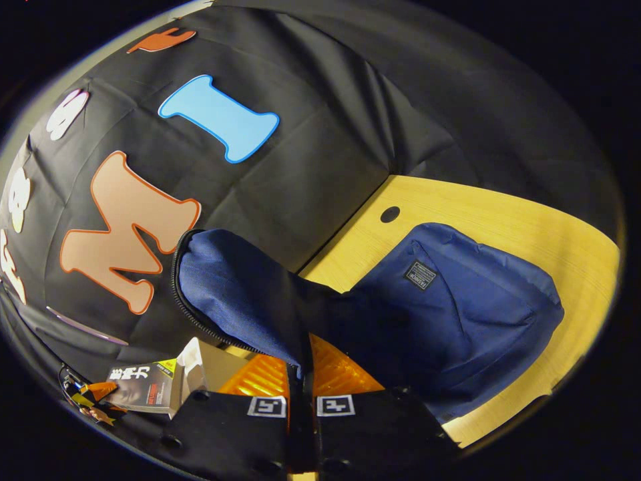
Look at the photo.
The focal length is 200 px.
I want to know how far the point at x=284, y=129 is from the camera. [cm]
32.2 centimeters
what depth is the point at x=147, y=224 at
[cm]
26.7 centimeters
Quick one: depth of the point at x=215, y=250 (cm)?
10.7 centimeters
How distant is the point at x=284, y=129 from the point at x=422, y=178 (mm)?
327 millimeters
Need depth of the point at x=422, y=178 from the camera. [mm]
412 millimeters
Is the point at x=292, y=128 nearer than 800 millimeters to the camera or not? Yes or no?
Yes
